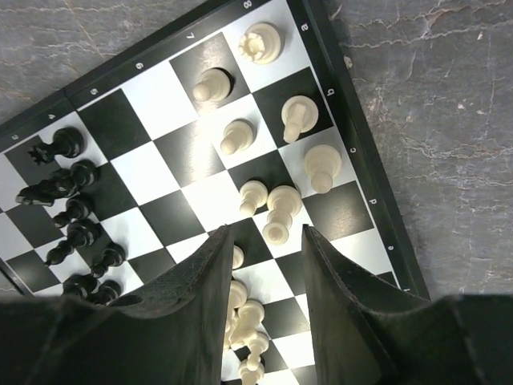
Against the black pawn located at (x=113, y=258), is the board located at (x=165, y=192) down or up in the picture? Up
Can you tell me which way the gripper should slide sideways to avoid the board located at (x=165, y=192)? Right
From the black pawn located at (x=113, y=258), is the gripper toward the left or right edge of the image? Right
